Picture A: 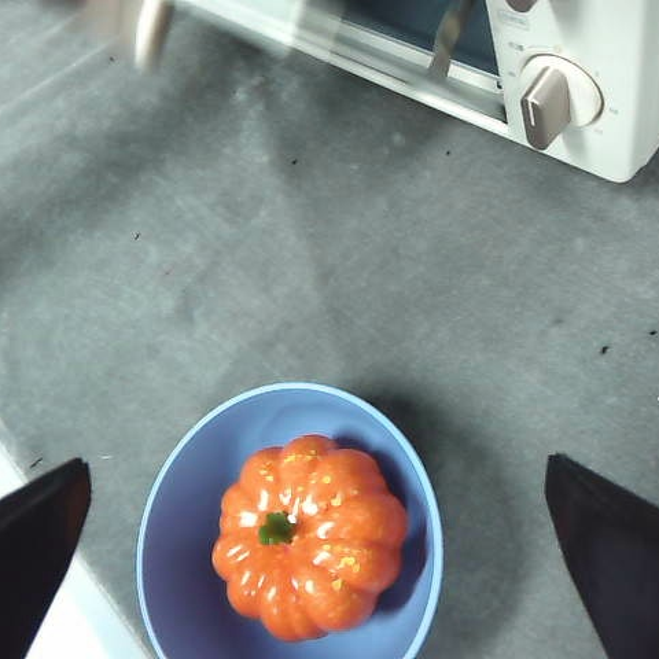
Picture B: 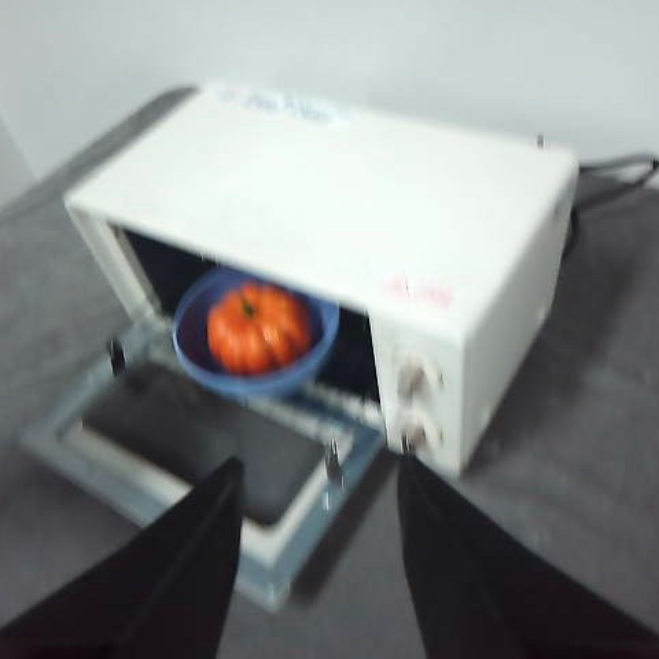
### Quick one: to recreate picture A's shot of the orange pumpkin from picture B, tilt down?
no

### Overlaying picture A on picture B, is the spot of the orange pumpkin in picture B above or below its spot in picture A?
above

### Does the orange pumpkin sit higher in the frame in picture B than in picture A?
yes

